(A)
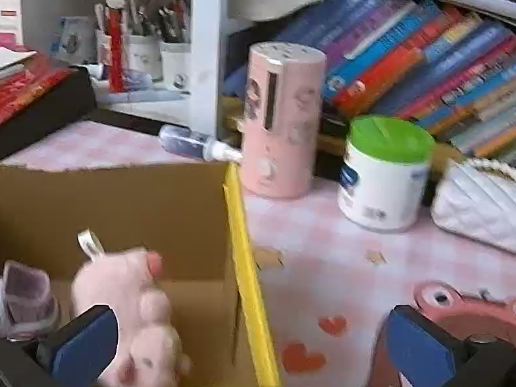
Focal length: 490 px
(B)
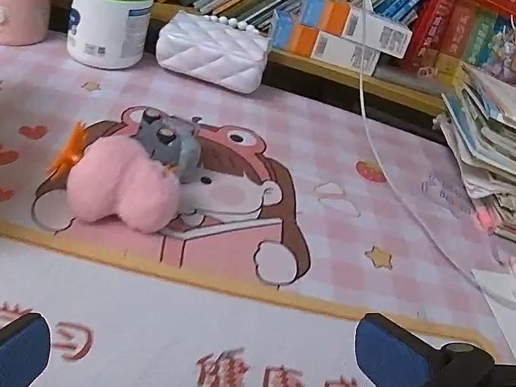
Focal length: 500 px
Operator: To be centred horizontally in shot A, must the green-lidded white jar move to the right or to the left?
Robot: left
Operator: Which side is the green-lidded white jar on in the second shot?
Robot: left
